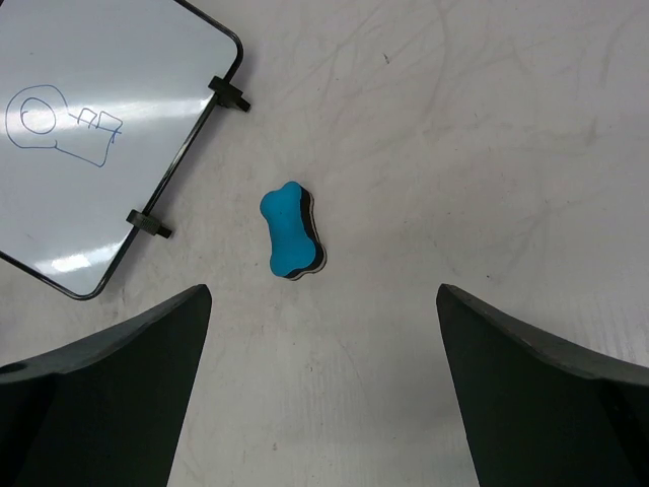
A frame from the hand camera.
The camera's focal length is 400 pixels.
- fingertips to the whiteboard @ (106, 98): 0.347m
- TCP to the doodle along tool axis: 0.249m
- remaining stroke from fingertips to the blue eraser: 0.098m
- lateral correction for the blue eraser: Left
